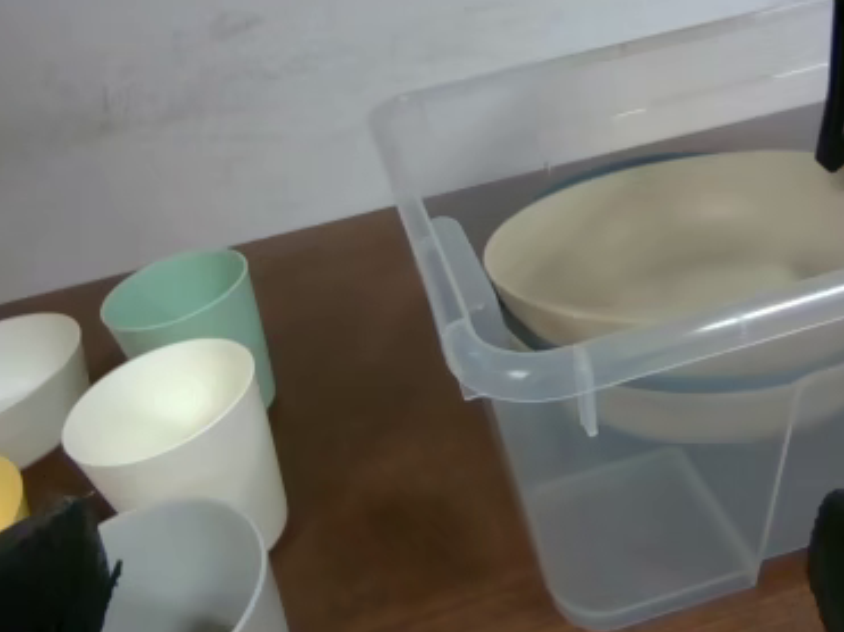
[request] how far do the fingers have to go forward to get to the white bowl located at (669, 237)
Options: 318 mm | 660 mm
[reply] 318 mm
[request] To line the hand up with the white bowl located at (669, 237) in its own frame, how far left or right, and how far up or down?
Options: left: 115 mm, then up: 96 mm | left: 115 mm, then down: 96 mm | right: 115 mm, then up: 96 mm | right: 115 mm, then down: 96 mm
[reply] right: 115 mm, then down: 96 mm
